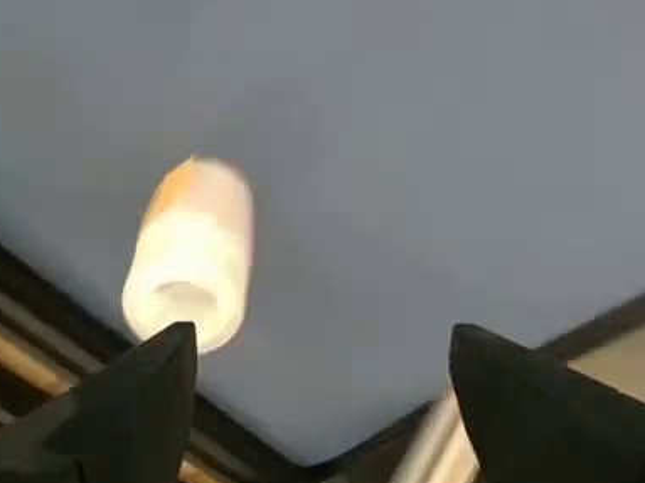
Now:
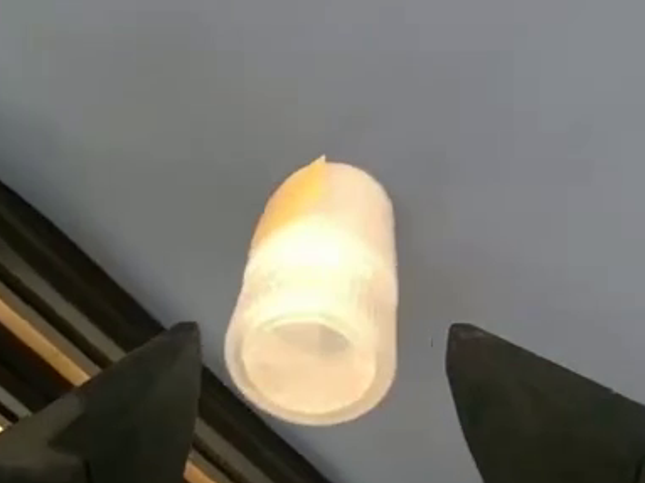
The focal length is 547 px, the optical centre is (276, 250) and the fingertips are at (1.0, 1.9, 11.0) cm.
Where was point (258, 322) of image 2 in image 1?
[146, 284]
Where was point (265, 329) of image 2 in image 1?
[151, 289]
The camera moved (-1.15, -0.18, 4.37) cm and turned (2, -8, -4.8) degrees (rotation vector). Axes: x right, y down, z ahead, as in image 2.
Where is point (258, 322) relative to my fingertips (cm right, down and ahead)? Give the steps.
Match in image 1: (146, 284)
Lens distortion: small
With the camera's turn undone = (146, 284) rotated by (-2, 8, 4.8) degrees = (221, 295)
Disparity in x = 221 − 258 = -37 px
Pixels from centre = 221 − 276 = -55 px
Depth = (focal length × move right − pixels from centre × move ahead) / disparity = (547 × (-1.15) − (-55) × 4.37) / (-37) = (-629.05 − (-240.35)) / (-37) = -388.7 / (-37) = 10.5 cm
Right of the camera = (x − centre x) × depth / focal length = (258 − 276) × 10.5 / 547 = -0.3 cm
Down from the camera = (y − centre y) × depth / focal length = (322 − 250) × 10.5 / 547 = 1.4 cm
From the fingertips = (right, down, depth) − fingertips = (-0.3, 1.4, 10.5) − (1.0, 1.9, 11.0) = (-1.3, -0.5, -0.5) cm
Would the fingertips close on that exact spot? yes
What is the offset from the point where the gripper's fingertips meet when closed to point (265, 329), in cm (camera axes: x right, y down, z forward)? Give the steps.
Match in image 1: (151, 289)
Lens distortion: small
With the camera's turn undone = (151, 289) rotated by (-2, 8, 4.8) degrees = (226, 300)
Disparity in x = 226 − 265 = -39 px
Pixels from centre = 226 − 276 = -50 px
Depth = (focal length × move right − pixels from centre × move ahead) / disparity = (547 × (-1.15) − (-50) × 4.37) / (-39) = (-629.05 − (-218.5)) / (-39) = -410.55 / (-39) = 10.5 cm
Right of the camera = (x − centre x) × depth / focal length = (265 − 276) × 10.5 / 547 = -0.2 cm
Down from the camera = (y − centre y) × depth / focal length = (329 − 250) × 10.5 / 547 = 1.5 cm
From the fingertips = (right, down, depth) − fingertips = (-0.2, 1.5, 10.5) − (1.0, 1.9, 11.0) = (-1.2, -0.4, -0.5) cm
Would the fingertips close on that exact spot? yes
